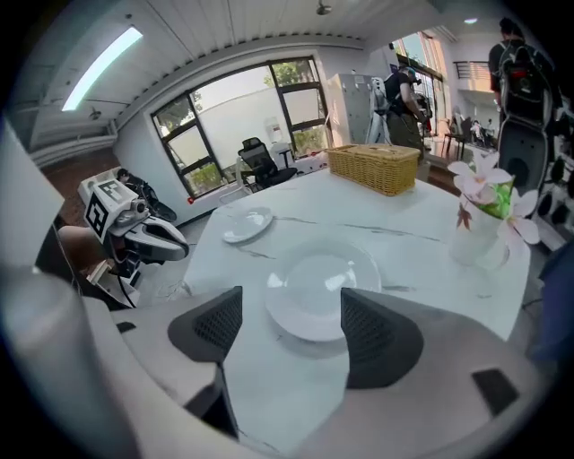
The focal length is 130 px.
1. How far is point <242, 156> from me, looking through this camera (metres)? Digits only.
1.902
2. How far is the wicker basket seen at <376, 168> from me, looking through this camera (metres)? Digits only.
0.299
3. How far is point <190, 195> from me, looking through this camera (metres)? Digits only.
2.756
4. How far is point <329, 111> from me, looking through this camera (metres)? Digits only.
2.373
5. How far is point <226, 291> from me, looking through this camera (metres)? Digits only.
0.077
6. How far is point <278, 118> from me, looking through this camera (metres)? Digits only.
2.348
